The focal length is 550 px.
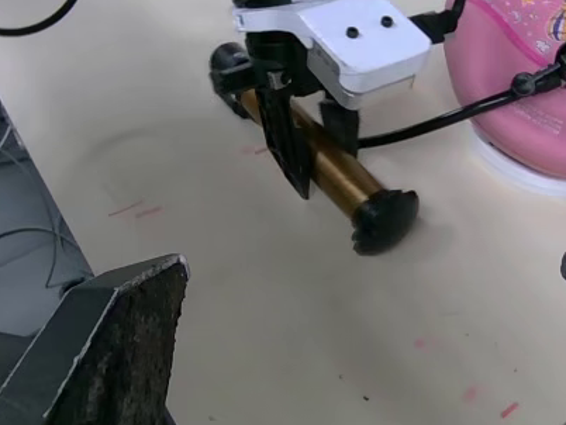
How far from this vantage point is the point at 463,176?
356mm

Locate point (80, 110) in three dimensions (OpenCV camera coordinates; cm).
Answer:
(-14.7, -7.4, 41.3)

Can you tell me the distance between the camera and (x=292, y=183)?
13.44 inches

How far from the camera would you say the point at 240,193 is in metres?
0.350

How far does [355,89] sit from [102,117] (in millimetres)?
228

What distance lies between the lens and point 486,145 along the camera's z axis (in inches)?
14.17

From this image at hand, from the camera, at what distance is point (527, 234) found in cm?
32.2

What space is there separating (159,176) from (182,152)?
2.5 centimetres

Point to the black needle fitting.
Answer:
[562, 62]

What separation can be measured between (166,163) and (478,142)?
210 millimetres

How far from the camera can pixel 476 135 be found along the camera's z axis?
1.211 ft

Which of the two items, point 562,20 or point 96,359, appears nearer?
point 96,359

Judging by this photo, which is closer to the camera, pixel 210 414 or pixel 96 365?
pixel 96 365

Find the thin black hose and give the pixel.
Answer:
(434,125)

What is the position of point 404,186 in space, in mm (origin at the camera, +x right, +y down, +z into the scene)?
(78, -17, 350)

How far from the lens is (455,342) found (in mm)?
277

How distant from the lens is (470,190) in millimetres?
347

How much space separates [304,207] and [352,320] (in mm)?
83

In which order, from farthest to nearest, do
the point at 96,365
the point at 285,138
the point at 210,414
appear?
the point at 285,138 > the point at 210,414 > the point at 96,365
